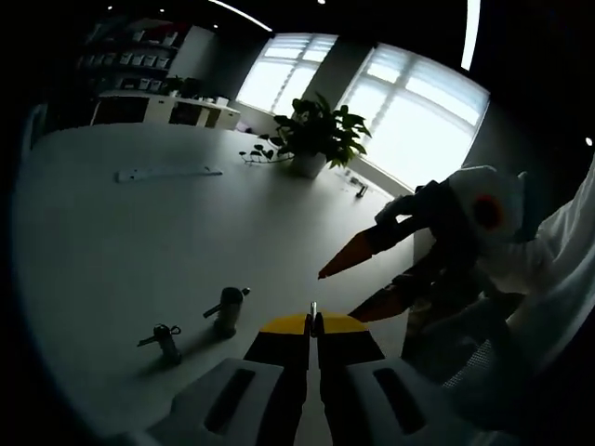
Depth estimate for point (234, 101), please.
From where the picture was taken, point (234, 101) is about 3.35 m away.
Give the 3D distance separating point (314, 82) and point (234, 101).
Point (234, 101) lies at a distance from point (314, 82) of about 1.97 m.
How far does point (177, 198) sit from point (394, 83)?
The straight-line distance between point (394, 83) and point (177, 198) is 2.81 m.
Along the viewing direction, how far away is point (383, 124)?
The depth of point (383, 124) is 2.15 m.
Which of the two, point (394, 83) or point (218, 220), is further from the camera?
Depth comparison of point (394, 83) and point (218, 220): the farther is point (394, 83).
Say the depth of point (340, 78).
In this image, the depth of point (340, 78) is roughly 2.21 m.
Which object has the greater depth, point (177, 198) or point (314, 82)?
In this photo, of point (177, 198) and point (314, 82), the more distant one is point (314, 82).
